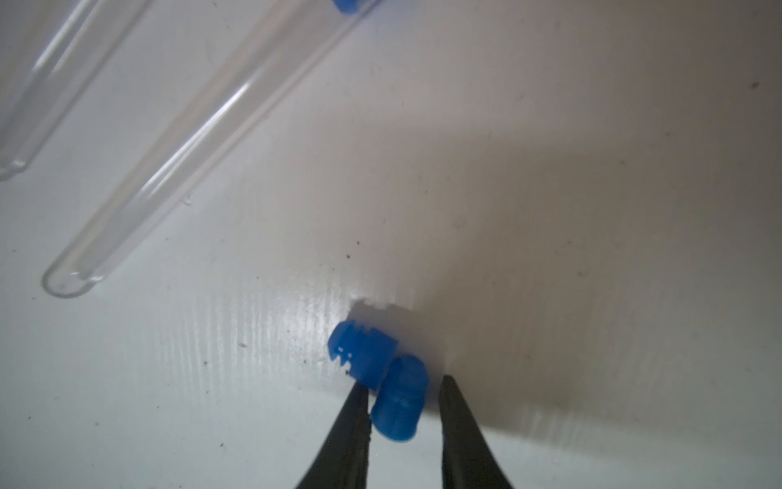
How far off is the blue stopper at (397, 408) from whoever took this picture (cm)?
8cm.
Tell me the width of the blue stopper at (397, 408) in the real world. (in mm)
14mm.
